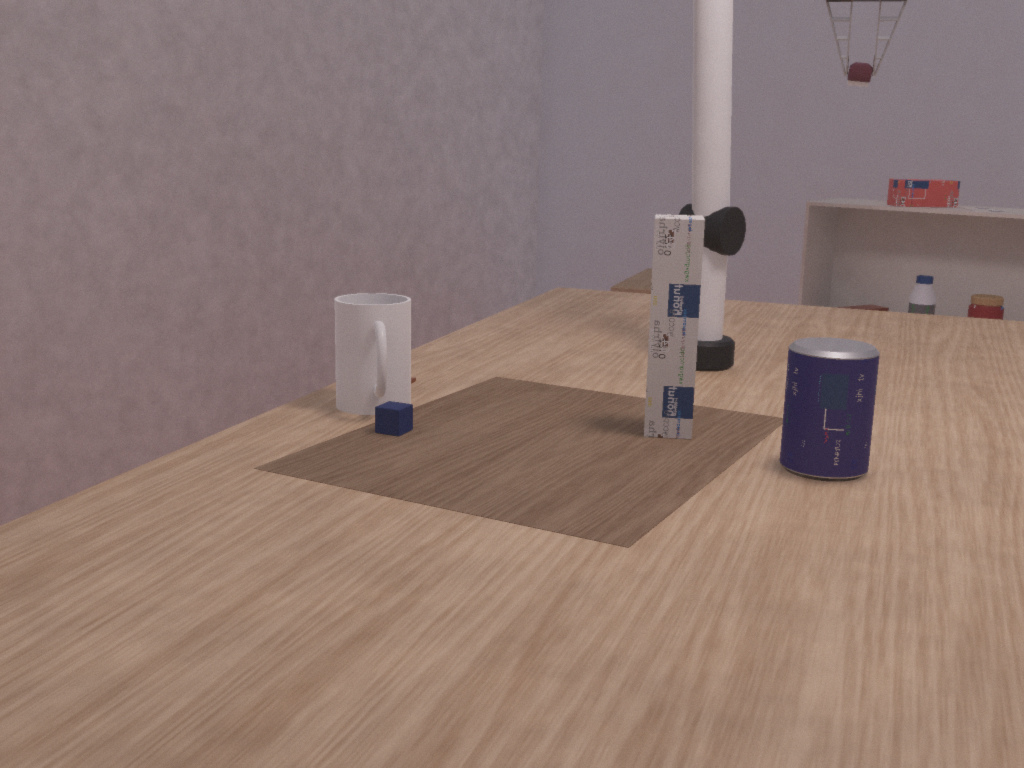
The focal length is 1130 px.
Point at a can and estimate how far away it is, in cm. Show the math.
Pixel: (829, 408)
Opposite edges: (822, 480), (835, 338)
Span in pixels = sqrt((835 - 822)**2 + (480 - 338)**2) = 143 px
Physical span ~ 12.0 cm
Depth = focal length * physical span / span in pixels = 1130 * 12.0 / 143 = 94.8 cm
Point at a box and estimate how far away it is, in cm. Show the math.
Pixel: (673, 325)
Opposite edges: (667, 437), (679, 215)
Span in pixels = sqrt((679 - 667)**2 + (437 - 215)**2) = 222 px
Physical span ~ 20.6 cm
Depth = focal length * physical span / span in pixels = 1130 * 20.6 / 222 = 104.9 cm
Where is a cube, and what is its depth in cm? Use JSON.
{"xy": [393, 418], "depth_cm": 104.1}
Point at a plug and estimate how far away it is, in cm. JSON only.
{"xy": [859, 74], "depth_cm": 155.4}
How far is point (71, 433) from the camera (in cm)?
330.3
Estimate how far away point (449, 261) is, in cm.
463.3
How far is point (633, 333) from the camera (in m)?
1.58
